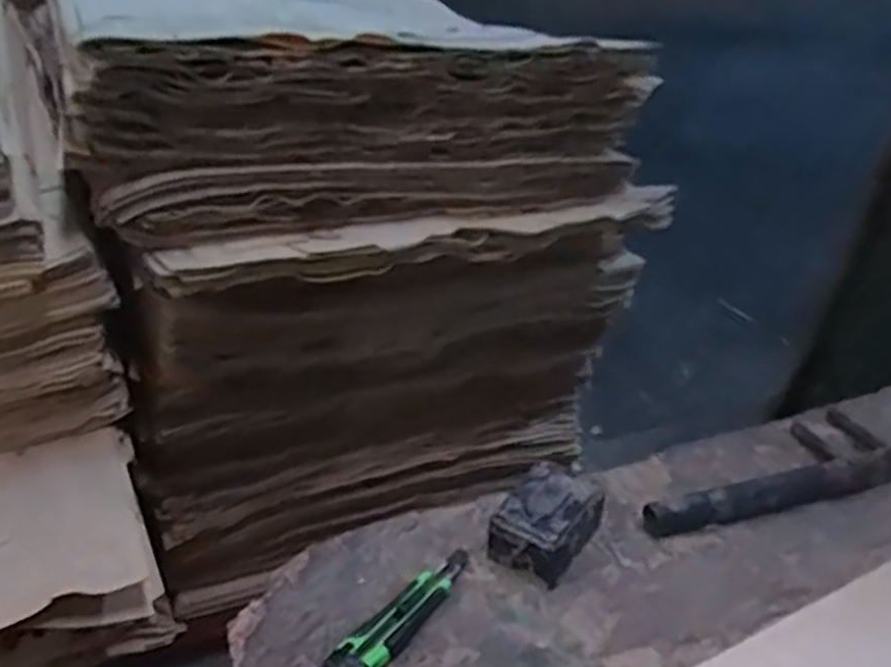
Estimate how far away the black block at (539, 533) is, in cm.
80.7
